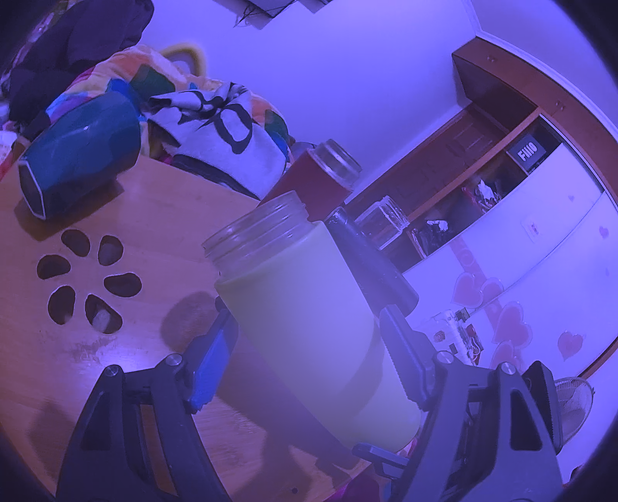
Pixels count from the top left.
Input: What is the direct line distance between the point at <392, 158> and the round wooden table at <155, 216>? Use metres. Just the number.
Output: 2.7
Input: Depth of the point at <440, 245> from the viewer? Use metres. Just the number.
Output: 1.5
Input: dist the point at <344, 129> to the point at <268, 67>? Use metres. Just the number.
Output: 0.9
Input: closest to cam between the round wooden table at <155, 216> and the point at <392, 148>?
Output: round wooden table at <155, 216>
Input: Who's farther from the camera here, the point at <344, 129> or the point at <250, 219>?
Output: point at <344, 129>
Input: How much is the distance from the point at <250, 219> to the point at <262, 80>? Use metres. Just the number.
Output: 1.7
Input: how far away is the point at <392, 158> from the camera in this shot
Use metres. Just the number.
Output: 2.4
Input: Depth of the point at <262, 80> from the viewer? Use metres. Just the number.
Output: 1.3
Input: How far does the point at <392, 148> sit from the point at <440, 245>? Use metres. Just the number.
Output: 1.3
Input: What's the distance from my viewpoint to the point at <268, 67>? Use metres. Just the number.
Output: 1.3
